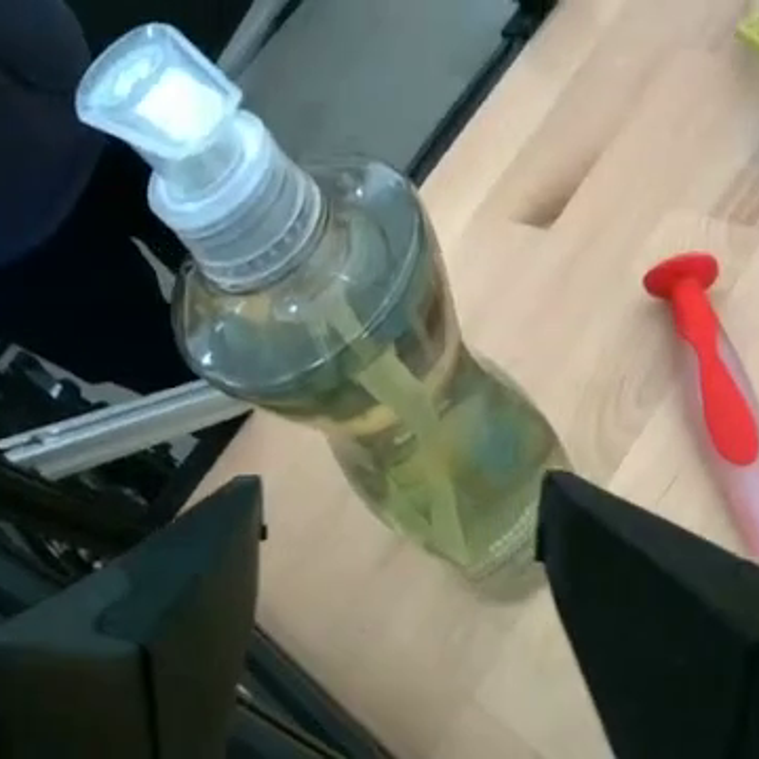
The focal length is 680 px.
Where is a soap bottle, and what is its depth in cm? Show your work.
Location: (367, 361)
Edge pixels: (252, 403), (414, 187)
Span in the image = √((414 - 252)² + (403 - 187)²) = 270 px
Real span ≈ 5.7 cm
Depth = focal length × real span / span in the image = 680 × 5.7 / 270 = 14.4 cm
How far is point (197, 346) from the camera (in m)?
0.145
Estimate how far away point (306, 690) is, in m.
0.294
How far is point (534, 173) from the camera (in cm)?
38.2
